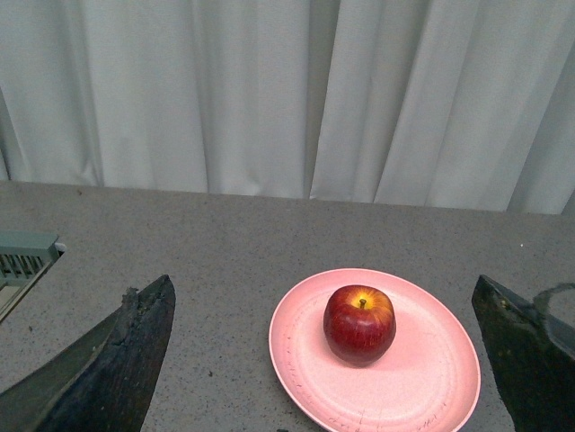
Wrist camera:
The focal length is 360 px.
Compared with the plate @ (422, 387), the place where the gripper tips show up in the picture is higher.
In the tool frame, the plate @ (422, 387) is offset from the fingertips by 13.3 cm to the right, 27.1 cm down and 15.7 cm forward.
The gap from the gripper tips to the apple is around 27.6 cm.
